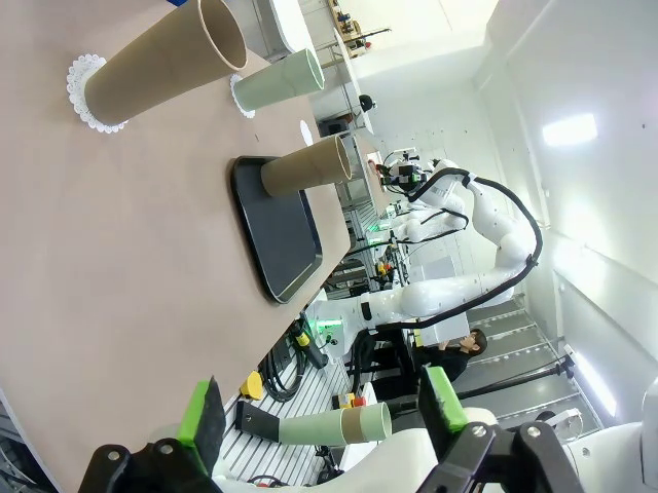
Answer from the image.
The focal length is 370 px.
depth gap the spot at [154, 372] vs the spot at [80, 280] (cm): 5.5
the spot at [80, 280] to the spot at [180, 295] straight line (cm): 13.7
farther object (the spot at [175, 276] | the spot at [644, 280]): spot at [644, 280]
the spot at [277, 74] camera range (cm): 62.8
